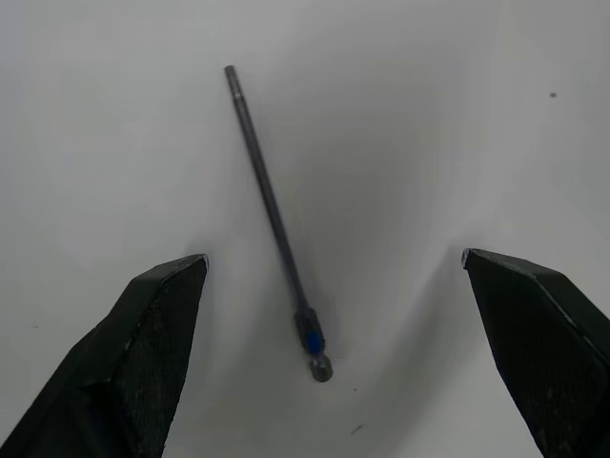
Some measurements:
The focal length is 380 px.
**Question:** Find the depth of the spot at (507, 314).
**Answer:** About 8.1cm.

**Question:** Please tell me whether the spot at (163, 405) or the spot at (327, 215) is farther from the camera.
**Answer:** The spot at (327, 215) lies farther out.

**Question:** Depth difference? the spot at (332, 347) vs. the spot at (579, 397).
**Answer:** Around 5.5cm deeper.

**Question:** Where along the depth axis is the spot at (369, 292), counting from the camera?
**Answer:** About 11.3cm from the camera.

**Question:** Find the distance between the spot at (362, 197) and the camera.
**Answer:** 10.9cm, roughly.

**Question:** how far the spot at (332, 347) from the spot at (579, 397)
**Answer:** roughly 6.6cm

